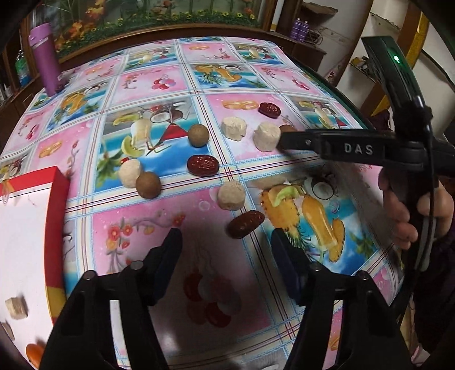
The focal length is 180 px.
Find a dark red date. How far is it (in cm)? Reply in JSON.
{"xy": [204, 166], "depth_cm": 14.4}
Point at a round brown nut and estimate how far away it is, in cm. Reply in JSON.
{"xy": [147, 183], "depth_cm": 12.4}
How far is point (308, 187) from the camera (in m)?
0.17
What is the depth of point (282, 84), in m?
0.29
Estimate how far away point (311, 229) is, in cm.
14.2
